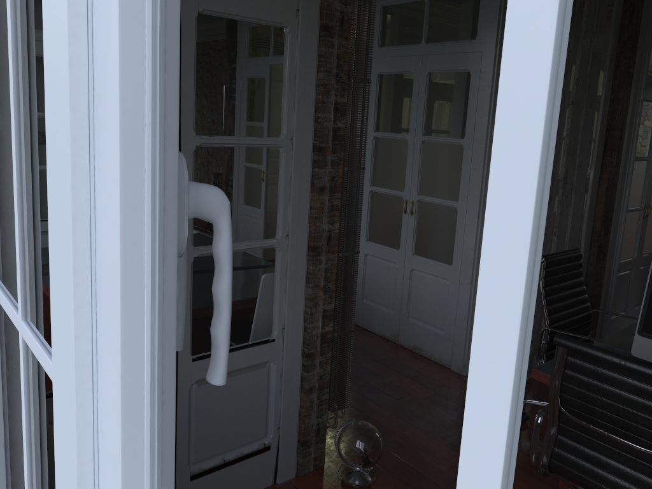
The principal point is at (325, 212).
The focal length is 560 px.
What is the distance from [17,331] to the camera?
1.12 m

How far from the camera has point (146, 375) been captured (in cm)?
40

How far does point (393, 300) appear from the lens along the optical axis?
4403 mm

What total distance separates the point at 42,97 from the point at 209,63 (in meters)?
0.60

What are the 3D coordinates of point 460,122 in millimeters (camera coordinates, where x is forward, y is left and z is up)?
(3813, -907, 612)

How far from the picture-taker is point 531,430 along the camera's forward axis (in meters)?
3.25

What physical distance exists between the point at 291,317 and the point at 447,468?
3.83ft

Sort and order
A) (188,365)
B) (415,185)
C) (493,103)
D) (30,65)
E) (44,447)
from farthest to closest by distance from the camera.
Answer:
(415,185) > (493,103) > (188,365) > (44,447) > (30,65)

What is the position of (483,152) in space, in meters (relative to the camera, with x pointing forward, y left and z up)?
(3.65, -1.02, 0.39)

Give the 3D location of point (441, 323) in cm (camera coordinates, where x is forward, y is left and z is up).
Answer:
(404, -83, -79)

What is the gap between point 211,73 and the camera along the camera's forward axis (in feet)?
6.95

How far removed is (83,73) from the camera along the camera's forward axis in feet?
1.31

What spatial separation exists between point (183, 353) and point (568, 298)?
2.20m

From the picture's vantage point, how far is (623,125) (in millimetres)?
4064

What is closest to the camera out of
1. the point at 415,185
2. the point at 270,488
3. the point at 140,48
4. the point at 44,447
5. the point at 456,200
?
the point at 140,48

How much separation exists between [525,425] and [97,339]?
11.0ft

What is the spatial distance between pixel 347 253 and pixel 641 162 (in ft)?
10.3

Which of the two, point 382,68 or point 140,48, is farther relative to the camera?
point 382,68

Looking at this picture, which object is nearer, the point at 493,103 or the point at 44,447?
the point at 44,447

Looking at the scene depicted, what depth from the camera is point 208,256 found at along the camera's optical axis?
2.24 meters

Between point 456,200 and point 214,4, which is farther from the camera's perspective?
point 456,200

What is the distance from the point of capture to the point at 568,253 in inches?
129

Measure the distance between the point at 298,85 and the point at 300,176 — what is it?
0.38m
